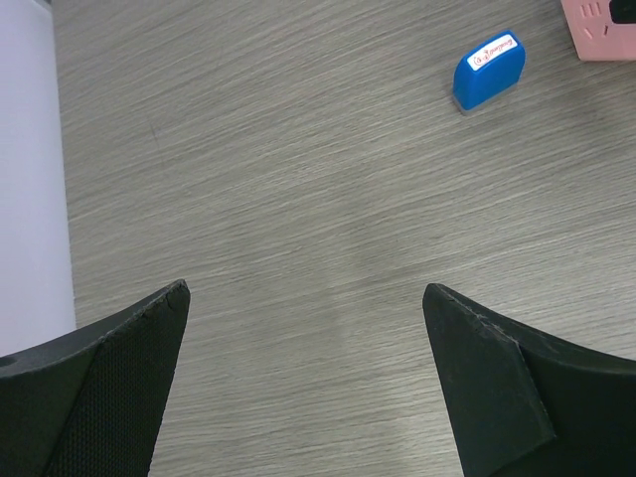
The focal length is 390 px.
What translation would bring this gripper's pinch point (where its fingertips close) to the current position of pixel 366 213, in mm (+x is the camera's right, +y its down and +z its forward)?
(40, -39, 154)

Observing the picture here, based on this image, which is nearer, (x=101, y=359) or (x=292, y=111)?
(x=101, y=359)

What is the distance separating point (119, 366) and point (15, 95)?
0.45 metres

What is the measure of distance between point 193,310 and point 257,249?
77mm

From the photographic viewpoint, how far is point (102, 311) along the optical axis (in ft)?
1.18

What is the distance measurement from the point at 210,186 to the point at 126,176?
9.6cm

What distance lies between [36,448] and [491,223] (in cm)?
27.4

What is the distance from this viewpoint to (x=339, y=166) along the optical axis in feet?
1.04

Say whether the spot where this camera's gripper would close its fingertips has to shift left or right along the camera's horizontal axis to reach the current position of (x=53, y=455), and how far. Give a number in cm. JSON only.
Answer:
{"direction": "left", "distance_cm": 4.5}

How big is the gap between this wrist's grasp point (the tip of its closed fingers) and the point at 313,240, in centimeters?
16.3

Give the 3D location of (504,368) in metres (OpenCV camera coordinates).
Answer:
(0.043, 0.030, 0.090)

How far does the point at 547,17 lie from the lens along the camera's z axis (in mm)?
286

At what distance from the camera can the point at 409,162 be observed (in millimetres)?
299

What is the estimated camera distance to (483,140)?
0.29 meters

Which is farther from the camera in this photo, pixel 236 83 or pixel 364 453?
pixel 236 83

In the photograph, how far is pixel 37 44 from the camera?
17.48 inches

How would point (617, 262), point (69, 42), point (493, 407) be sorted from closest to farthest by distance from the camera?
point (493, 407), point (617, 262), point (69, 42)

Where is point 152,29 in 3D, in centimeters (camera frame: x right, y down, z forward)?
(-17.3, -21.9, 40.0)

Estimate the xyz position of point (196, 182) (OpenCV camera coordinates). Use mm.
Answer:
(-111, -53, 353)

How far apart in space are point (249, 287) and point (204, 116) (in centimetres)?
16.8

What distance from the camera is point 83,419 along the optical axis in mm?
79

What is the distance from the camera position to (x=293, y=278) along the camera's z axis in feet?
1.02

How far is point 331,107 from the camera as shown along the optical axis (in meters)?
0.33

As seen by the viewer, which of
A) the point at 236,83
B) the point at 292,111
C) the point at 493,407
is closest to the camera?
the point at 493,407

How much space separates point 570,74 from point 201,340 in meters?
0.35

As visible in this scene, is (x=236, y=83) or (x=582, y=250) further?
(x=236, y=83)

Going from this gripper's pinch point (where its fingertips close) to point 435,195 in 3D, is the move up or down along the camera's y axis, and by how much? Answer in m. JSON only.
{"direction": "up", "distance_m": 0.052}
